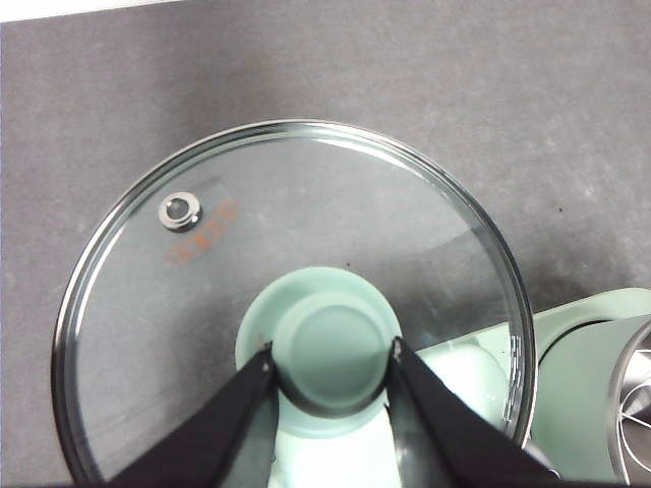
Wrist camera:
Say which is more distant from the camera: the point at (x=54, y=281) or the point at (x=438, y=253).
=> the point at (x=438, y=253)
What's the range from the camera to the point at (x=51, y=466)?
=> 33.4 centimetres
Give the depth of the point at (x=270, y=325) relative to the camera.
=> 12.1 centimetres
Depth estimate for the point at (x=610, y=277), please.
=> 44.9 centimetres
Range to the point at (x=22, y=215)?
=> 37.4 centimetres
The point at (x=228, y=471) — depth?
=> 8.0 centimetres
